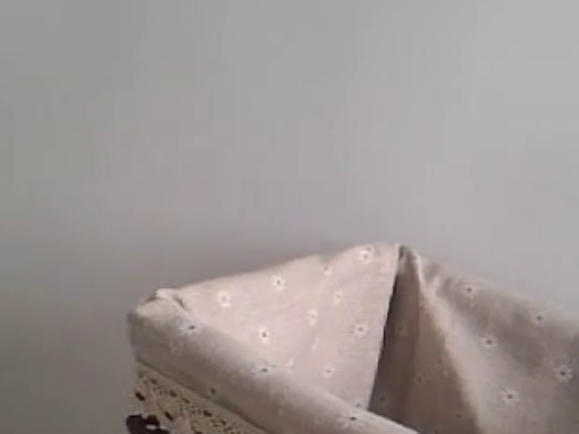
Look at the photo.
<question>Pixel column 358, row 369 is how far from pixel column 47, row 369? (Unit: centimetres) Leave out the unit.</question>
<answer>38.6</answer>
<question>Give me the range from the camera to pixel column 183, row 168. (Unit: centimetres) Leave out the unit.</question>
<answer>72.7</answer>
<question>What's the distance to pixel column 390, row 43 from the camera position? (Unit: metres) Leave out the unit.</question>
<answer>0.617</answer>
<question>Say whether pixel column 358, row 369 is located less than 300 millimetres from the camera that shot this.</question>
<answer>No.</answer>
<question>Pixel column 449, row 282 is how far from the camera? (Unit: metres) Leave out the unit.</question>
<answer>0.588</answer>
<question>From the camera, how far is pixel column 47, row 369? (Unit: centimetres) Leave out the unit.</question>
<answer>85.3</answer>
